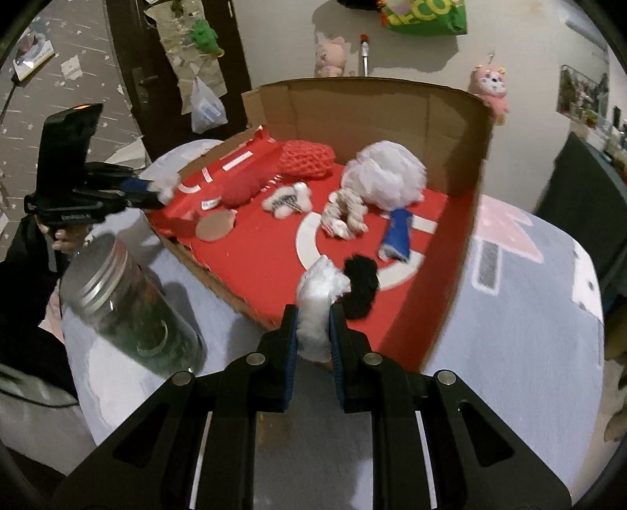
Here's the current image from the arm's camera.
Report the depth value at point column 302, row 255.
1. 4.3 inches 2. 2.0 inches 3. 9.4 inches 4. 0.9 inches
3
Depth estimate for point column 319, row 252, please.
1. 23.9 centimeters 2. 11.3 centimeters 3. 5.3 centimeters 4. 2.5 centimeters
1
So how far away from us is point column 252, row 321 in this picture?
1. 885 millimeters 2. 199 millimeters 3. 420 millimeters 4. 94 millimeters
2
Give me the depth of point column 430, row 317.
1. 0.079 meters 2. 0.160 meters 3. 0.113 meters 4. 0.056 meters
2
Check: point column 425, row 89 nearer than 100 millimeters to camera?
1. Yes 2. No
2
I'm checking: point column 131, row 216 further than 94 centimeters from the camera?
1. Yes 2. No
2
